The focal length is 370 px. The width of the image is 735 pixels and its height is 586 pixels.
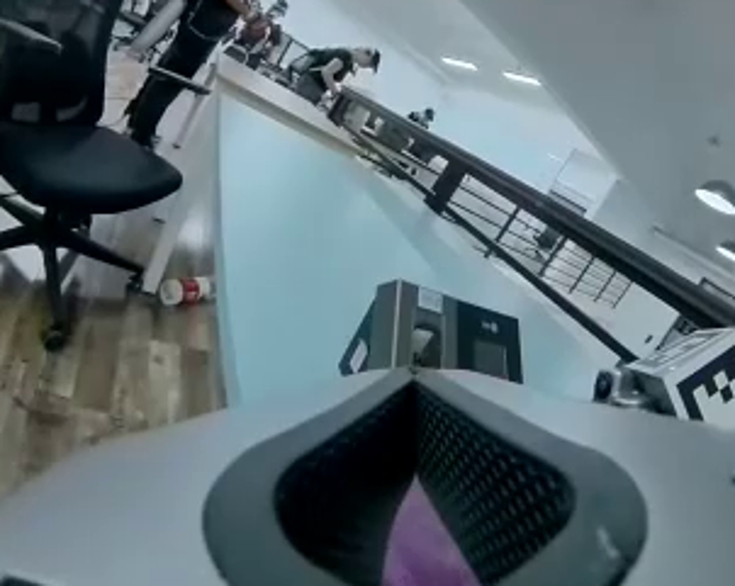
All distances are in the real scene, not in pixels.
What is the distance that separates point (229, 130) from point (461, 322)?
68.4cm

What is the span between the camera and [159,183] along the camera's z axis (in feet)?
3.173

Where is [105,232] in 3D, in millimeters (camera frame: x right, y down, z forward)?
(-1101, -190, 1405)

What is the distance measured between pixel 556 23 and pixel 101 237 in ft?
12.019

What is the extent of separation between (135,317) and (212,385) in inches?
13.50

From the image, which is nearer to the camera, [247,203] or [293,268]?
[293,268]

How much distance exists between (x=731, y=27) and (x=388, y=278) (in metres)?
3.655

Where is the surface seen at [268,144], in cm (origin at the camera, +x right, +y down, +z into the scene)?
(-24.3, -34.0, 81.9)

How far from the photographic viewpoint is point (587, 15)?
228.2 cm

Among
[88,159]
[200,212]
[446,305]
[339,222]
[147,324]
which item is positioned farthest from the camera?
[200,212]

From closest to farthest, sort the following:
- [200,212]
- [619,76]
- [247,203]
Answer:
[247,203]
[200,212]
[619,76]

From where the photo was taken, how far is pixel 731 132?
2604 millimetres

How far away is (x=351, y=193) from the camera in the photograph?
89.5 cm

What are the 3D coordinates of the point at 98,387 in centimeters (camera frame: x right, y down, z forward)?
(-71.2, 29.0, 92.6)

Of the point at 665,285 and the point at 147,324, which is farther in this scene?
the point at 147,324

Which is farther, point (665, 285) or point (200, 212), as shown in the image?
point (200, 212)

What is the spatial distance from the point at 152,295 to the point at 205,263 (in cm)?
38.3

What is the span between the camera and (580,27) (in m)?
2.410

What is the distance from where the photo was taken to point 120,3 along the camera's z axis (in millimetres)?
928

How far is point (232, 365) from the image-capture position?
0.277m

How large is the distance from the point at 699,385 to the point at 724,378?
17mm

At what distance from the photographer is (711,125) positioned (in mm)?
2708

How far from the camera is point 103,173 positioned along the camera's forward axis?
2.746 ft
